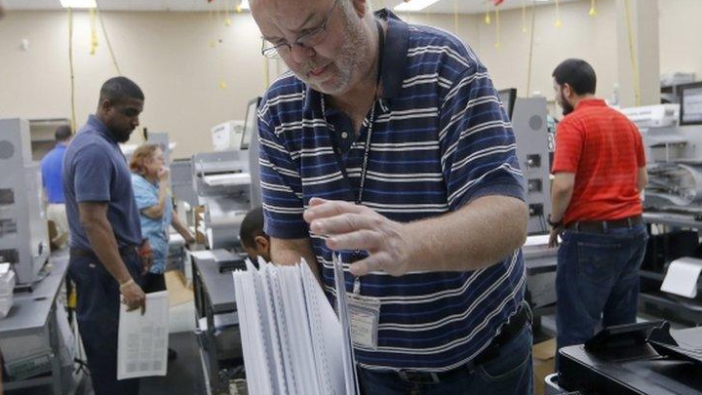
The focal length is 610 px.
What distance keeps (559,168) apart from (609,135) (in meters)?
0.24

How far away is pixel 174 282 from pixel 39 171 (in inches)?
77.1

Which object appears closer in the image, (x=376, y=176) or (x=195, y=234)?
(x=376, y=176)

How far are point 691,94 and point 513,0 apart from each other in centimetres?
680

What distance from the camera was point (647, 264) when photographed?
4.29 meters

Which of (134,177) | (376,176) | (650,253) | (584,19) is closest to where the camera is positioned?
(376,176)

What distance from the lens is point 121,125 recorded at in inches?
96.8

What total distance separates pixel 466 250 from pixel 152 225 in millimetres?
3048

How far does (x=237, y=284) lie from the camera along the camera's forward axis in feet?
1.87

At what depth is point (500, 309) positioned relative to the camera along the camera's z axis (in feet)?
3.39

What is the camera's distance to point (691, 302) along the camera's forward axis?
393 centimetres

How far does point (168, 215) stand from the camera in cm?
366

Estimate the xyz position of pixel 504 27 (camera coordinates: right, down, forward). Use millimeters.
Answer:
(2666, -2955, 10836)

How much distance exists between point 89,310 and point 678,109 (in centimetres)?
356

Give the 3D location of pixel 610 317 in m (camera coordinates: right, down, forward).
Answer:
(1.14, 0.53, 2.76)

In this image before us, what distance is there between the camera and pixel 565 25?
10.7 meters

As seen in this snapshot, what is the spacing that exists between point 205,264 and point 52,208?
1641 mm

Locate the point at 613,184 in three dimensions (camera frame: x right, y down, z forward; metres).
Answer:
(1.11, -0.05, 2.65)

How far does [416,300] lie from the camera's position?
97 cm

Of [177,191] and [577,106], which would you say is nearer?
[577,106]

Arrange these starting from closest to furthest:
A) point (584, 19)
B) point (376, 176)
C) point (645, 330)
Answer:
point (645, 330)
point (376, 176)
point (584, 19)

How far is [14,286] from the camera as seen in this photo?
2.52 m

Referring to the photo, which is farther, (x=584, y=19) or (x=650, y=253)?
(x=584, y=19)
